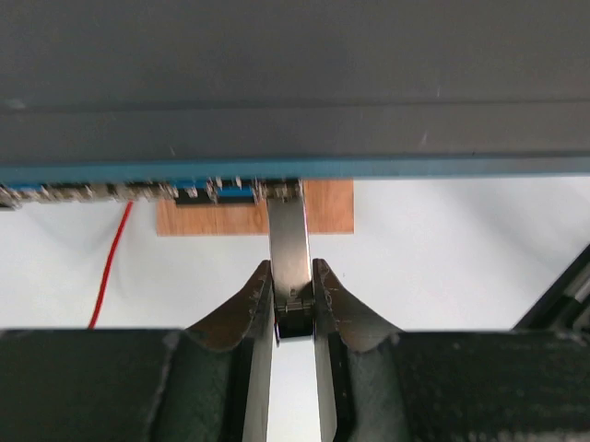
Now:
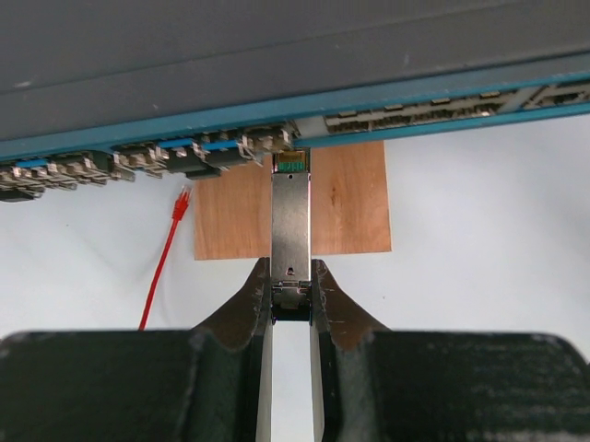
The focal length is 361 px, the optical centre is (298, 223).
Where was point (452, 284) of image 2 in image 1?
[403, 269]
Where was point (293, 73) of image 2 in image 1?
[317, 135]
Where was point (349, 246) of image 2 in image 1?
[314, 226]
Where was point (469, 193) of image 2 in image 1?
[427, 187]
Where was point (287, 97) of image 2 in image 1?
[309, 158]
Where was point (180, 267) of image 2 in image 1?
[139, 240]
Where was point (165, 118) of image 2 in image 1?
[182, 163]
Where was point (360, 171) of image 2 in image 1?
hidden
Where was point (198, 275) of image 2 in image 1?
[159, 250]
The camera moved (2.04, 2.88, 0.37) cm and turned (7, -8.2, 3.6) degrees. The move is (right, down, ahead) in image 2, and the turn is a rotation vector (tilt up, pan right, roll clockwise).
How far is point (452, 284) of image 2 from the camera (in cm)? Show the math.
Same point in image 1: (403, 269)
Lens distortion: small
Corrected for the turn = (403, 269) rotated by (-7, 8.2, -3.6) degrees = (470, 310)
Parallax in y = 310 - 284 = 26 px
Pixels from centre = 310 - 223 = 87 px
Depth = (focal length × move down - pixels from centre × move ahead) / parallax = (361 × 2.88 - 87 × 0.37) / 26 = (1039.68 - 32.19) / 26 = 1007.49 / 26 = 38.7 cm
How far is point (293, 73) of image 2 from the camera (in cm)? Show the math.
Same point in image 1: (317, 135)
Lens distortion: small
Corrected for the turn = (317, 135) rotated by (-7, 8.2, -3.6) degrees = (364, 177)
Parallax in y = 177 - 73 = 104 px
Pixels from centre = 177 - 223 = -46 px
Depth = (focal length × move down - pixels from centre × move ahead) / parallax = (361 × 2.88 - (-46) × 0.37) / 104 = (1039.68 - (-17.02)) / 104 = 1056.7 / 104 = 10.2 cm
